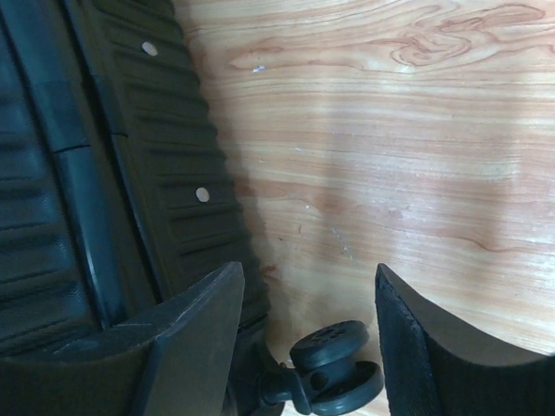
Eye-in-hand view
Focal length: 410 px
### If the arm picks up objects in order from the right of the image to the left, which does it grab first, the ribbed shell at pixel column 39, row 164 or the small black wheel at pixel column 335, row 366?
the small black wheel

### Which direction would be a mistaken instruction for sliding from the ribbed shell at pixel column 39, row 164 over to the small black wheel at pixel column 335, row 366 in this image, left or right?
left

